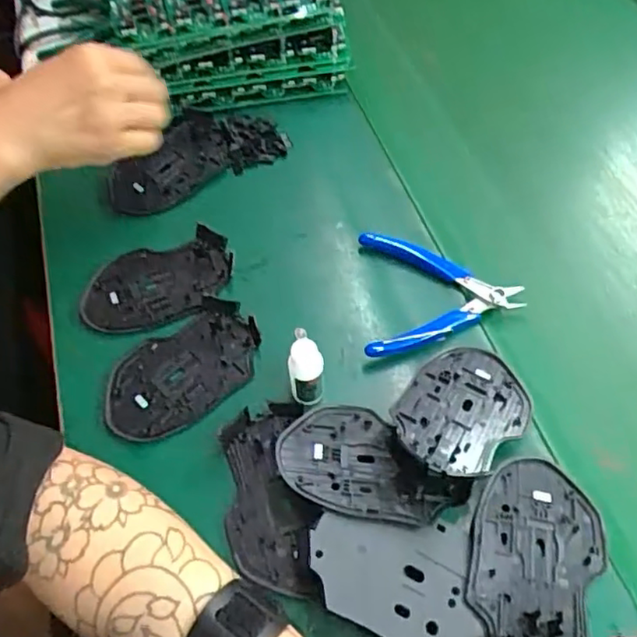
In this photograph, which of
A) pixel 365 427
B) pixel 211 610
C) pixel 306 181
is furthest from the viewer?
pixel 306 181

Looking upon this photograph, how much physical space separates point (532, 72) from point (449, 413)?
0.731 metres

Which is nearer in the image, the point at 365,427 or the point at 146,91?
the point at 365,427

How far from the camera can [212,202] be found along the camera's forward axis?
0.526 m

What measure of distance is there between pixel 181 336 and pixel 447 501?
8.55 inches

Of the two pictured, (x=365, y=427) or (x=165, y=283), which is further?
(x=165, y=283)

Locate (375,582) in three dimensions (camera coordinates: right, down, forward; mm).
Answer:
(31, 143, 337)

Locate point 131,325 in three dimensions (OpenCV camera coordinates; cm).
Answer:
(-13.9, 0.5, 46.0)

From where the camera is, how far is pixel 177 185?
1.749 feet

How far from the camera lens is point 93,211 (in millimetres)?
509

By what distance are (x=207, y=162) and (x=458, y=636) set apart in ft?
1.347

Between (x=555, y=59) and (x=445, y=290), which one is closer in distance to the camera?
(x=445, y=290)

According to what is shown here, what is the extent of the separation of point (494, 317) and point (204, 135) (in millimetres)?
299

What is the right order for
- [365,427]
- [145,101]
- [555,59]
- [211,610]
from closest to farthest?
[211,610] → [365,427] → [145,101] → [555,59]

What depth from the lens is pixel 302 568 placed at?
14.25 inches

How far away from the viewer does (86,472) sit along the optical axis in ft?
1.089

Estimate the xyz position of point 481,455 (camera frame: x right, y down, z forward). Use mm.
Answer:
(99, 83, 376)

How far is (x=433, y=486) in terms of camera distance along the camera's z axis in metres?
0.370

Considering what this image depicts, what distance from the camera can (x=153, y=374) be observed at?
1.424 feet

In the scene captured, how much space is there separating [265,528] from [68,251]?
0.266m

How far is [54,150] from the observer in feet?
1.399

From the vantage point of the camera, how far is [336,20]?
57.5 cm

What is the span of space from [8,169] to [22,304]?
405 millimetres
